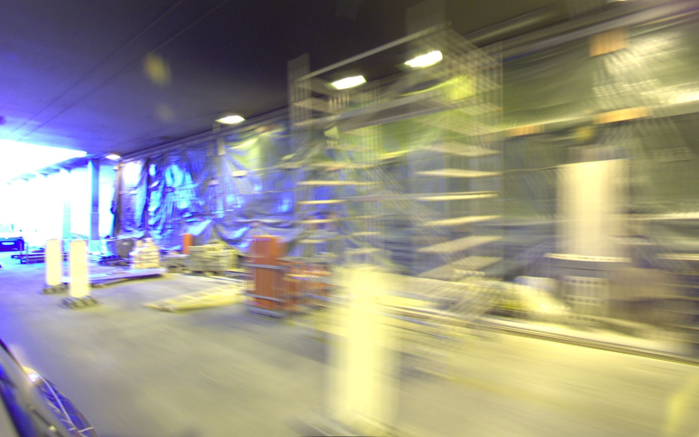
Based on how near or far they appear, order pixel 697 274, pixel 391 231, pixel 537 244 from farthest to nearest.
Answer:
pixel 391 231 → pixel 537 244 → pixel 697 274

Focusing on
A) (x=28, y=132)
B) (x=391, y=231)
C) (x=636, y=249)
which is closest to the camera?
(x=636, y=249)

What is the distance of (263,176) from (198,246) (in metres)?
3.79

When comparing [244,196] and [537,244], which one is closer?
[537,244]

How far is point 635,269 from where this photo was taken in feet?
16.1

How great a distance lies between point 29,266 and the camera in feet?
45.4

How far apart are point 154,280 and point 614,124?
1048 cm

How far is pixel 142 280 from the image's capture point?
10075 mm

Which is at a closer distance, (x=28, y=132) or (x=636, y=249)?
(x=636, y=249)

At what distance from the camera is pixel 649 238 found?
4.93 meters

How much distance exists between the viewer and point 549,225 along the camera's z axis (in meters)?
5.73

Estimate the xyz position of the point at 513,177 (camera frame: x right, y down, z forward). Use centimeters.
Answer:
(286, -66, 616)

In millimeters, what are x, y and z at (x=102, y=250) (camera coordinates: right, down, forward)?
(-11851, 1553, 17809)

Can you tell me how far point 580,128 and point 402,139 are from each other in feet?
10.3

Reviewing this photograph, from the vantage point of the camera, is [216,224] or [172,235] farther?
[172,235]

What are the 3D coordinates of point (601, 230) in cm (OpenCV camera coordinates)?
(370, 19, 520)

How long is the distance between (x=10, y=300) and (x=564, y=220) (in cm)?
1051

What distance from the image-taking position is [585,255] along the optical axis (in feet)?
17.1

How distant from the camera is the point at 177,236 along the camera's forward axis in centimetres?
1328

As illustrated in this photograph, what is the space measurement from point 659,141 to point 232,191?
10009mm

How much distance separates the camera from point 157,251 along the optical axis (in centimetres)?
1178

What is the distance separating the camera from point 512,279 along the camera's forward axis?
6017mm

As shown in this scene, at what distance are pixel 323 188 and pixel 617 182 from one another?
5781 millimetres
